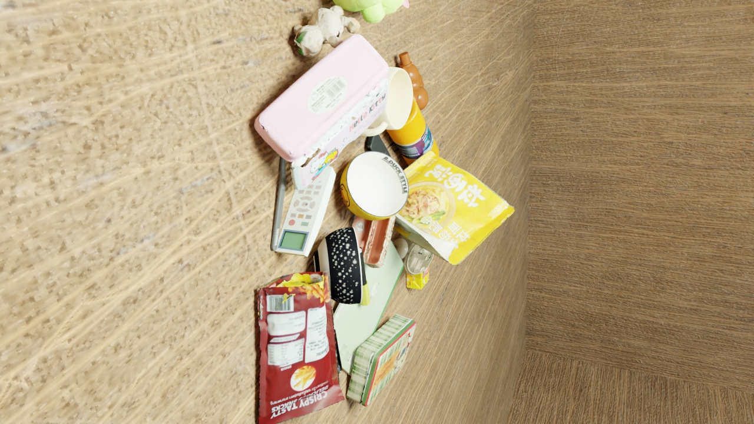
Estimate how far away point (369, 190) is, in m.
0.888
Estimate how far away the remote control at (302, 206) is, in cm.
77.8
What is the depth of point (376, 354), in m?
1.054
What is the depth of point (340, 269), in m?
0.810
